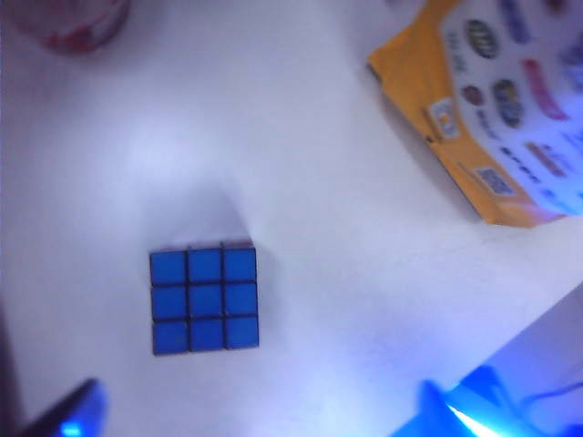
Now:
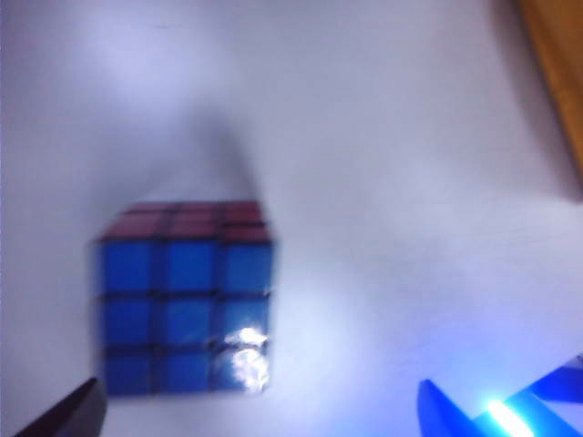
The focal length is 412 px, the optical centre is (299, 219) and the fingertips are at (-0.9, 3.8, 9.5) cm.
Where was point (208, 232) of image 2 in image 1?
[216, 246]
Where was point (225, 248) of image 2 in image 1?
[226, 254]
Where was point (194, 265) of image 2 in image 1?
[208, 265]
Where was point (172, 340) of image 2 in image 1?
[197, 313]
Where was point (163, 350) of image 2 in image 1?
[192, 319]
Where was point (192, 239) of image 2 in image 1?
[206, 250]
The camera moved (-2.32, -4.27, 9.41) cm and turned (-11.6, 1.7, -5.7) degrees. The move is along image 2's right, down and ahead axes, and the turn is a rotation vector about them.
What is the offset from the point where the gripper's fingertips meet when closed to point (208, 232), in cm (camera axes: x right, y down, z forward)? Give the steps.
In image 1: (216, 246)
Lens distortion: small
Without the rotation = (216, 246) rotated by (11.6, -1.7, 5.7) degrees = (204, 153)
Shift in y = 153 - 232 = -79 px
Pixels from centre = 153 - 219 = -66 px
Depth = (focal length * move down - pixels from centre * move ahead) / shift = (412 * (-4.27) - (-66) * 9.41) / (-79) = (-1759.24 - (-621.06)) / (-79) = -1138.18 / (-79) = 14.4 cm
Right of the camera = (x - centre x) * depth / focal length = (208 - 299) * 14.4 / 412 = -3.2 cm
Down from the camera = (y - centre y) * depth / focal length = (232 - 219) * 14.4 / 412 = 0.5 cm
From the fingertips = (right, down, depth) - fingertips = (-3.2, 0.5, 14.4) - (-0.9, 3.8, 9.5) = (-2.3, -3.3, 4.9) cm
If I closed now, would that point be between the fingertips? no
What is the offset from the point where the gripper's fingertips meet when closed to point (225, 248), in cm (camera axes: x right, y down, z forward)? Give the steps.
In image 1: (226, 254)
Lens distortion: small
Without the rotation = (226, 254) rotated by (11.6, -1.7, 5.7) degrees = (214, 162)
Shift in y = 162 - 248 = -86 px
Pixels from centre = 162 - 219 = -57 px
Depth = (focal length * move down - pixels from centre * move ahead) / shift = (412 * (-4.27) - (-57) * 9.41) / (-86) = (-1759.24 - (-536.37)) / (-86) = -1222.87 / (-86) = 14.2 cm
Right of the camera = (x - centre x) * depth / focal length = (225 - 299) * 14.2 / 412 = -2.6 cm
Down from the camera = (y - centre y) * depth / focal length = (248 - 219) * 14.2 / 412 = 1.0 cm
From the fingertips = (right, down, depth) - fingertips = (-2.6, 1.0, 14.2) - (-0.9, 3.8, 9.5) = (-1.7, -2.8, 4.7) cm
If I closed now, would that point be between the fingertips? no
